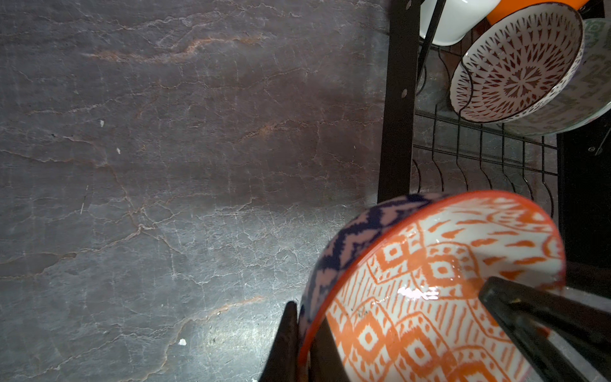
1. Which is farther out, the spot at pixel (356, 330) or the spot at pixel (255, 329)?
the spot at pixel (255, 329)
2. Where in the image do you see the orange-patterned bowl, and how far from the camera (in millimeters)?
(430, 298), 124 mm
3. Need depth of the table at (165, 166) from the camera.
about 217 mm
